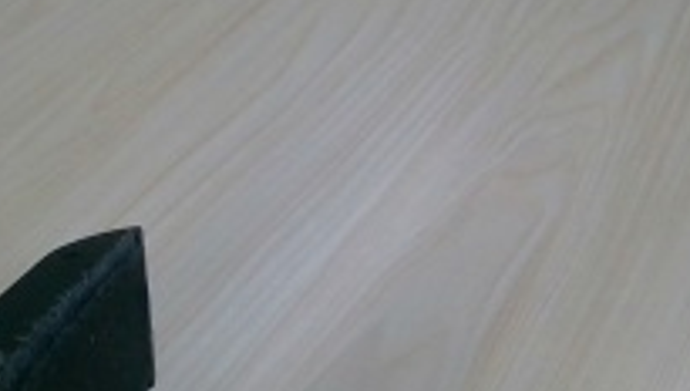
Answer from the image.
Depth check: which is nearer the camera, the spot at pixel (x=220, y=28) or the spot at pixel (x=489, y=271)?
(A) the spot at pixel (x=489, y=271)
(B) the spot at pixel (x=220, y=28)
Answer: A
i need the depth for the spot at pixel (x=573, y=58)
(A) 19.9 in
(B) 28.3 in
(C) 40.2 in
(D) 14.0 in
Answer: D
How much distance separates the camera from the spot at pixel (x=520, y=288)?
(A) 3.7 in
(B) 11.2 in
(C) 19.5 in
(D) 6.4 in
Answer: B
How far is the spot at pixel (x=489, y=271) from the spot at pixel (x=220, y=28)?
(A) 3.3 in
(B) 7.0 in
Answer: B
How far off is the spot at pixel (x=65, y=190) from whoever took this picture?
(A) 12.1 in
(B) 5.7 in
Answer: A
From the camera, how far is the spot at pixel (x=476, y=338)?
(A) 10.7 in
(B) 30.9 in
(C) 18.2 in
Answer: A
